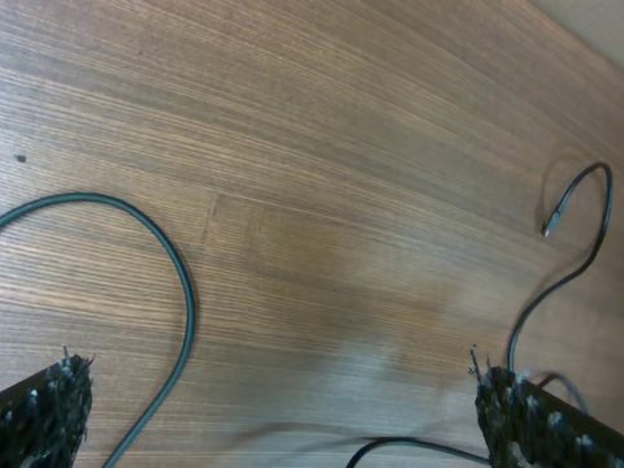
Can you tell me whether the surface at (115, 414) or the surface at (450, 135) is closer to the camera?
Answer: That would be the surface at (115, 414).
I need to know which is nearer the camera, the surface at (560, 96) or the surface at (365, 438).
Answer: The surface at (365, 438), it seems.
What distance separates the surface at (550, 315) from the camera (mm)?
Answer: The depth is 473 mm.
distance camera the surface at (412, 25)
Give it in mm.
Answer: About 374 mm.
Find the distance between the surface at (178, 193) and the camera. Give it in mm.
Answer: Approximately 285 mm.
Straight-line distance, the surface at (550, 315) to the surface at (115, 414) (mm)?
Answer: It's about 442 mm.
